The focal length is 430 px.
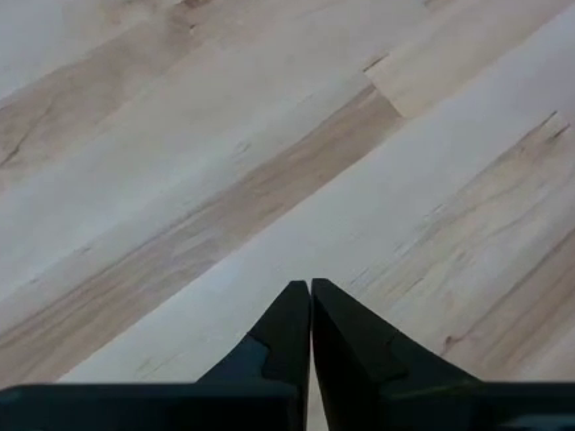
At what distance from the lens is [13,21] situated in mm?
221

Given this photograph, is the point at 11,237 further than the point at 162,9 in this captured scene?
No

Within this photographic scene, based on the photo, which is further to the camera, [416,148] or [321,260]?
[416,148]

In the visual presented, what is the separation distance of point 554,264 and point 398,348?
19.5 centimetres

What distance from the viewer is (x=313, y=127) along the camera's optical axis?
22.6cm

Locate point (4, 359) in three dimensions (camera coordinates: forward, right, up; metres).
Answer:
(0.176, -0.122, -0.062)

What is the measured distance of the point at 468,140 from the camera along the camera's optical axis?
0.775 feet

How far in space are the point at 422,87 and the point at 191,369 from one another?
0.625 feet

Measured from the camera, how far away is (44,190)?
0.652 ft

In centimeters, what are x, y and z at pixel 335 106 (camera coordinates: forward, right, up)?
(23.1, 2.5, 5.9)

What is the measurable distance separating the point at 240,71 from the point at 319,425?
0.179m

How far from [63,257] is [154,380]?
7.0 cm

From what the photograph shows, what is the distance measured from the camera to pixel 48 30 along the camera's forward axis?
0.727 feet

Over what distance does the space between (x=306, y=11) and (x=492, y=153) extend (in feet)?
0.428

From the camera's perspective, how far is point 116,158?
208 mm

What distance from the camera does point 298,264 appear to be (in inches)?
8.08

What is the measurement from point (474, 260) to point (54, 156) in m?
0.214

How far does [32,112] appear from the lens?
0.208 metres

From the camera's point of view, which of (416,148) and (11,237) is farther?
(416,148)

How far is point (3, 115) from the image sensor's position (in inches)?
8.11

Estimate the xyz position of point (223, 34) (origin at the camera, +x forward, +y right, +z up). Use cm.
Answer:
(23.5, -3.5, 9.9)
